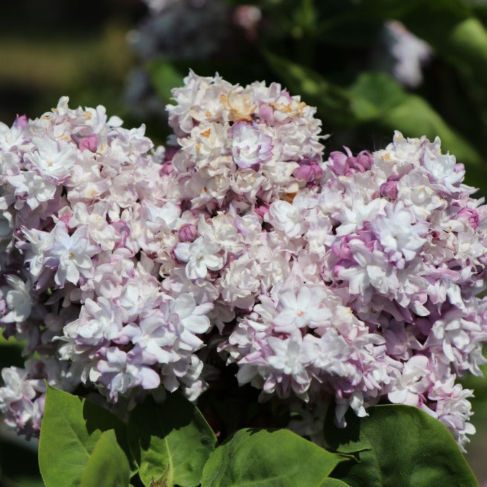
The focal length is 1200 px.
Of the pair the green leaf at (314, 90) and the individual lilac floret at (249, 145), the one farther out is the green leaf.
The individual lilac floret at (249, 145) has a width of 1.8cm.
